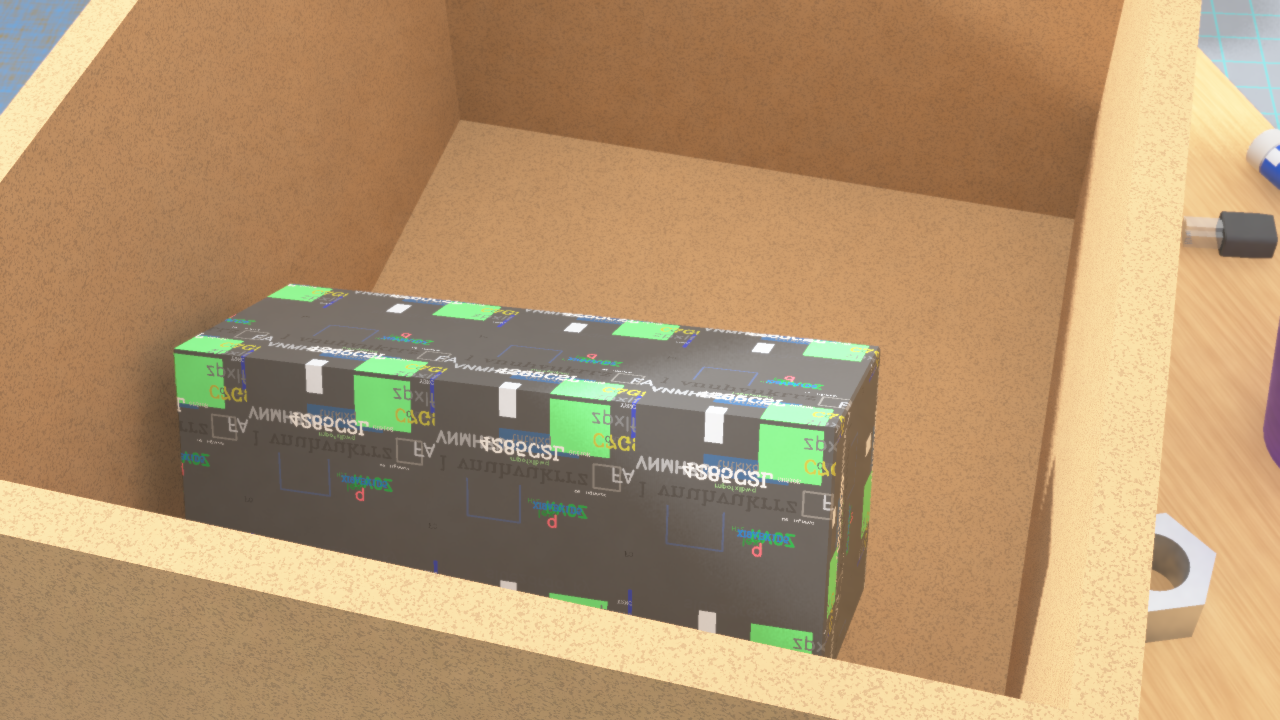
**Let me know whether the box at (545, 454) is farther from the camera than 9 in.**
Yes

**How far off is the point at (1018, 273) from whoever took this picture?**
27.9 in

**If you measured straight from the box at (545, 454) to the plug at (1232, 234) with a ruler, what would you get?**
14.0 in

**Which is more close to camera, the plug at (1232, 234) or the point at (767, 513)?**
The point at (767, 513)

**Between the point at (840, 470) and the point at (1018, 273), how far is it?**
10.4 in

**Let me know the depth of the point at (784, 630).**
19.1 in

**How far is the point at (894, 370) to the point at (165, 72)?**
12.0 in

